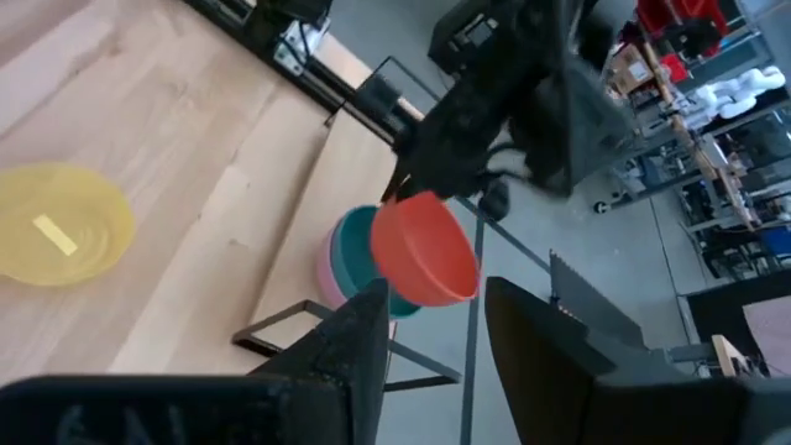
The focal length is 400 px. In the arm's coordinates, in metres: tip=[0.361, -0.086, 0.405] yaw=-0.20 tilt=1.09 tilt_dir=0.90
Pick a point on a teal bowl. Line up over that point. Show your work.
Teal bowl: pixel (360, 252)
Going straight down, the gripper lands at: (126, 417)
Offset right in the image ~ 0.161 m
Offset up in the image ~ 0.176 m
Image right, in the arm's axes = (cos(yaw), sin(yaw)) = (cos(-0.20), sin(-0.20)) = (0.980, -0.199)
Image up, in the arm's axes = (-sin(yaw), cos(yaw)) = (0.199, 0.980)
Move = offset right * image right + offset up * image up = 0.161 * (0.980, -0.199) + 0.176 * (0.199, 0.980) = (0.193, 0.140) m
New position = tip + move = (0.361, -0.086) + (0.193, 0.140) = (0.554, 0.054) m
Length of the move = sqrt(0.193**2 + 0.140**2) = 0.238 m
Lined up already (within 0.02 m)? 0.238 >= 0.02, so no
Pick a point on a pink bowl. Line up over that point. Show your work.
Pink bowl: pixel (329, 275)
Going straight down, the gripper lands at: (126, 417)
Offset right in the image ~ 0.141 m
Offset up in the image ~ 0.153 m
Image right, in the arm's axes = (cos(yaw), sin(yaw)) = (cos(-0.20), sin(-0.20)) = (0.980, -0.199)
Image up, in the arm's axes = (-sin(yaw), cos(yaw)) = (0.199, 0.980)
Move = offset right * image right + offset up * image up = 0.141 * (0.980, -0.199) + 0.153 * (0.199, 0.980) = (0.169, 0.122) m
New position = tip + move = (0.361, -0.086) + (0.169, 0.122) = (0.530, 0.036) m
Length of the move = sqrt(0.169**2 + 0.122**2) = 0.208 m
Lined up already (within 0.02 m)? 0.208 >= 0.02, so no
